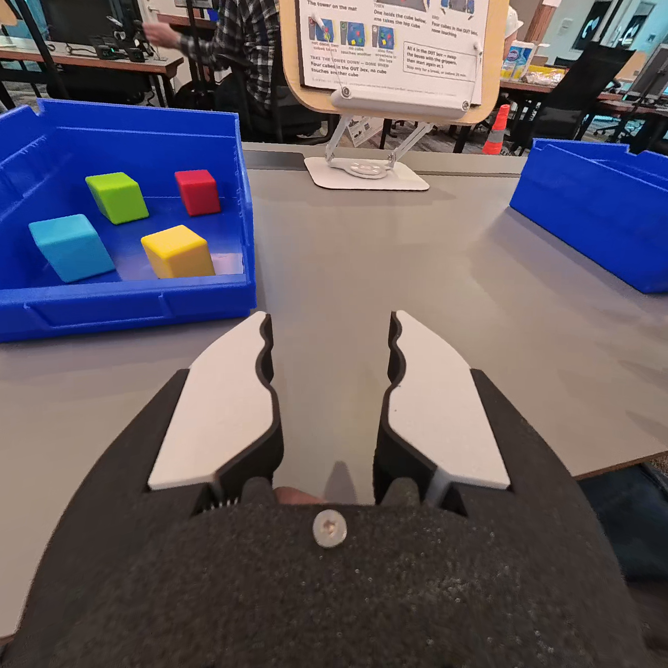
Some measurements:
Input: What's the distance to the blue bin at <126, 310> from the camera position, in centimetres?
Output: Around 19.9 centimetres.
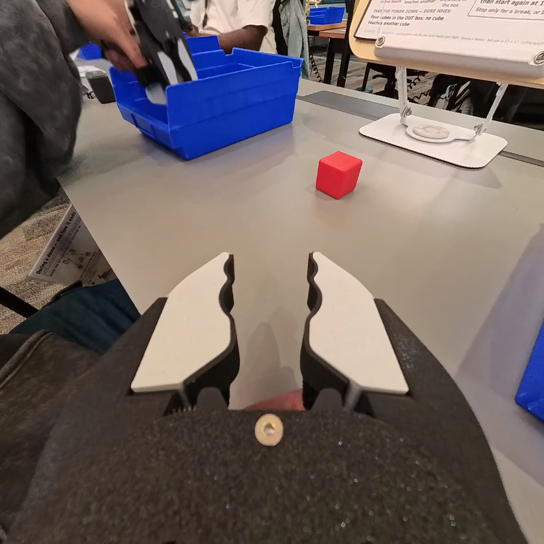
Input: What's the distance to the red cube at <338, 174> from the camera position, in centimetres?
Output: Around 28.5 centimetres.
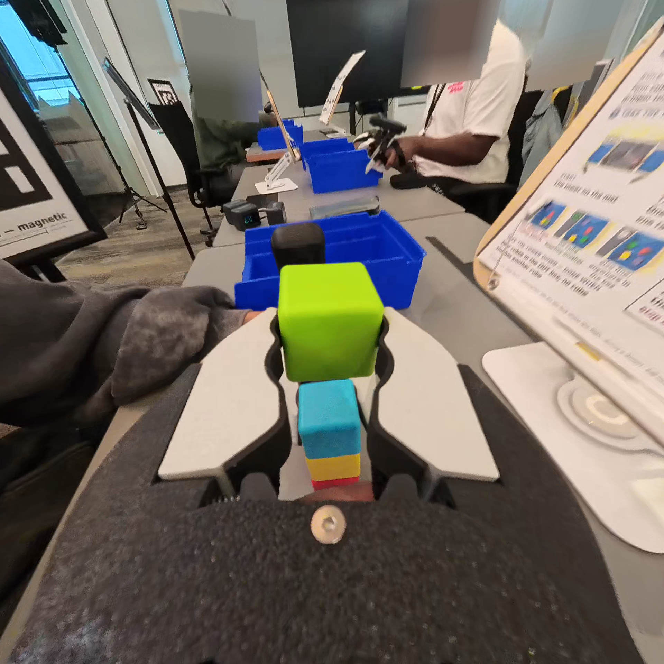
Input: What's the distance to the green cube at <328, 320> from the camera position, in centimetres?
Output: Around 10.8 centimetres.
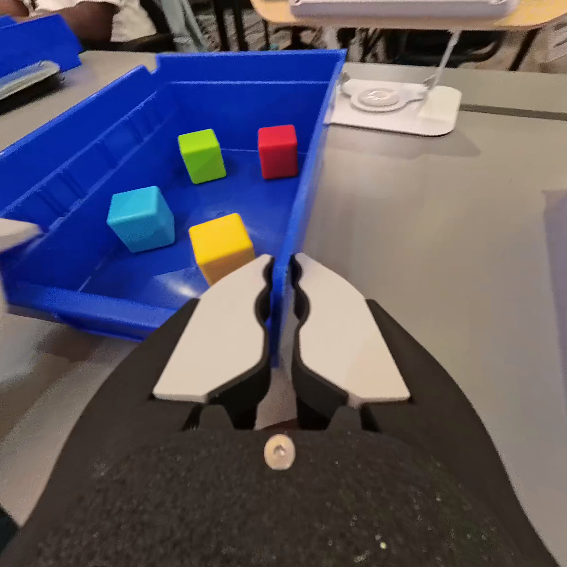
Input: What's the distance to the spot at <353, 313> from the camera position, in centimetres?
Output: Around 8.9 centimetres.
